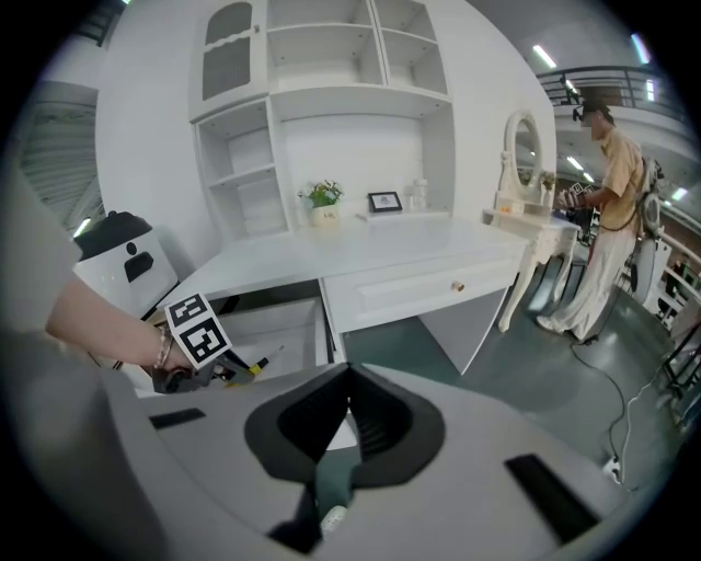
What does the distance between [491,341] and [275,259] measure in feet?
4.470

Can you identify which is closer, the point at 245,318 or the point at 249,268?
the point at 249,268

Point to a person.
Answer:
[608, 219]

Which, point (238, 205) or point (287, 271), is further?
point (238, 205)

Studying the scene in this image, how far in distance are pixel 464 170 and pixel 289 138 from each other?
0.990m

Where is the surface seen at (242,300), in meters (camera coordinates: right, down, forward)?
(-0.430, 0.076, 0.579)

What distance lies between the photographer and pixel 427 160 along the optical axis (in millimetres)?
689

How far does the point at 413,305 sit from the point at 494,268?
0.262m

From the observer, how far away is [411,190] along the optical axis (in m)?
0.797

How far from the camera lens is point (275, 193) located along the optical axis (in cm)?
68.1

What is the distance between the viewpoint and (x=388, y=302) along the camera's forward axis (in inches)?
13.49

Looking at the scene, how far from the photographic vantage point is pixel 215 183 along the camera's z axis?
1.373ft

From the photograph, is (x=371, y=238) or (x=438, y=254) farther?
(x=371, y=238)

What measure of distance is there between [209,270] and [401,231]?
55.6 centimetres

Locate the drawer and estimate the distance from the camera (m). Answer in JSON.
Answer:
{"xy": [278, 323], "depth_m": 0.423}

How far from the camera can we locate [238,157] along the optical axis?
1.829ft

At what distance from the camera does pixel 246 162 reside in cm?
58.2

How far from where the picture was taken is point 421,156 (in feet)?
2.334

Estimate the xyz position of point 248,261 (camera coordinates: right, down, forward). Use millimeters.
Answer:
(-262, -51, 375)

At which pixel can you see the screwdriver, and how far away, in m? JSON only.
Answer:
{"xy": [254, 367], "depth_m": 0.296}
